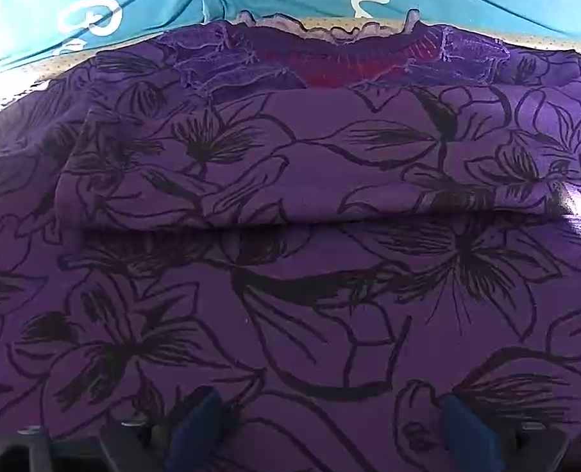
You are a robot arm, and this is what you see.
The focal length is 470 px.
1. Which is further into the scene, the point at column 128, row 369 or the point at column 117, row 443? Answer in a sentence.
Of the point at column 128, row 369 and the point at column 117, row 443, the one farther from the camera is the point at column 128, row 369.
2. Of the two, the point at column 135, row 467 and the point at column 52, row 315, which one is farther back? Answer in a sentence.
Of the point at column 135, row 467 and the point at column 52, row 315, the more remote from the camera is the point at column 52, row 315.
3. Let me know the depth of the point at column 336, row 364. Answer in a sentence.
From the viewpoint of this photo, the point at column 336, row 364 is 16.1 centimetres away.
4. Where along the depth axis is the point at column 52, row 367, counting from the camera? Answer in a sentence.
Along the camera's viewing axis, the point at column 52, row 367 is 16.2 centimetres out.
